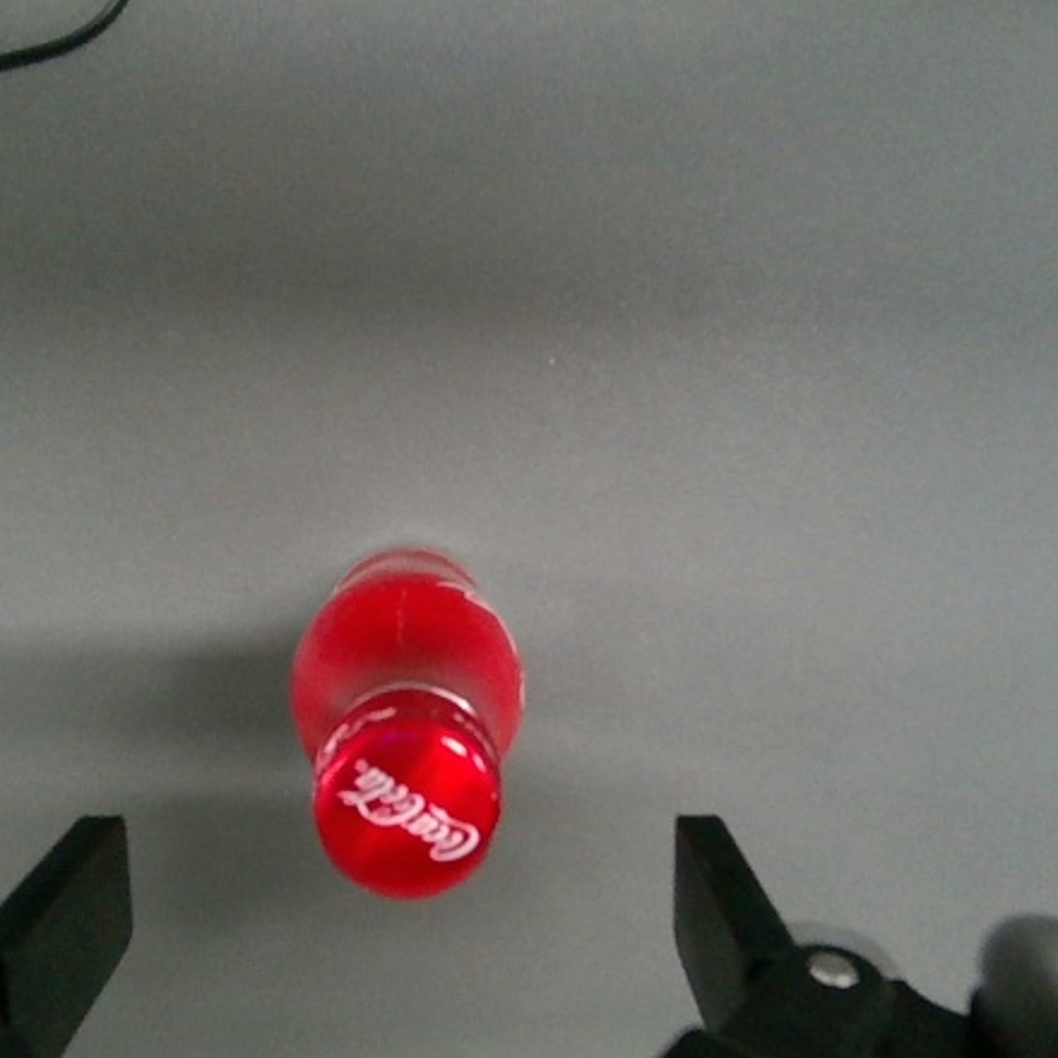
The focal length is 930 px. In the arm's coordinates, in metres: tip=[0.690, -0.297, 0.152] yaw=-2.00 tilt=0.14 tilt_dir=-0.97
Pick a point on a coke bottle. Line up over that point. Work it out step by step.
Coke bottle: at (405, 720)
Spot straight below the gripper: (390, 834)
Error right in the picture ≈ 0.003 m
Error up in the picture ≈ 0.022 m
Picture right, in the arm's axes = (cos(yaw), sin(yaw)) = (cos(-2.00), sin(-2.00)) = (-0.416, -0.909)
Picture up, in the arm's axes = (-sin(yaw), cos(yaw)) = (0.909, -0.416)
Move = error right × picture right + error up × picture up = 0.003 × (-0.416, -0.909) + 0.022 × (0.909, -0.416) = (0.019, -0.012) m
Goal = tip + move = (0.690, -0.297) + (0.019, -0.012) = (0.709, -0.309) m
Length of the move = √(0.019² + (-0.012)²) = 0.022 m
Lined up before moving (within 0.02 m)? 0.022 ≥ 0.02, so no
